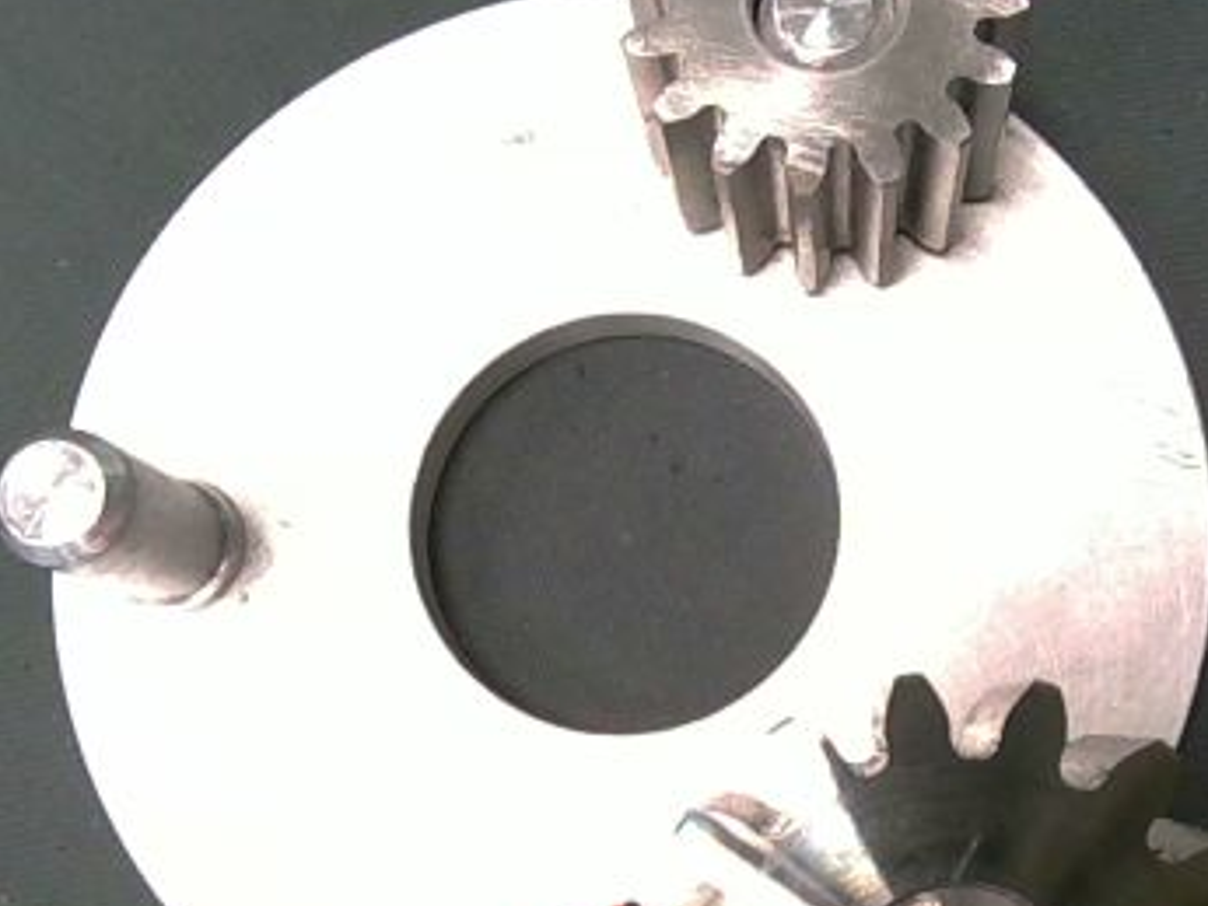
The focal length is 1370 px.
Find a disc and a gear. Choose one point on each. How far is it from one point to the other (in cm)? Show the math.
Disc: at (348, 816), depth: about 15.2 cm
Gear: at (824, 78), depth: about 13.6 cm
Offset across the image: about 9.3 cm
Depth offset = 15.2 - 13.6 = 1.6 cm
Distance = sqrt(offset across the image^2 + depth offset^2) = sqrt(9.3^2 + 1.6^2) = 9.4 cm
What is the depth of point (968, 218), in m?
0.160
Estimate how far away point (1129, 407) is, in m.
0.158
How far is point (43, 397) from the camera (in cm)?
16.8
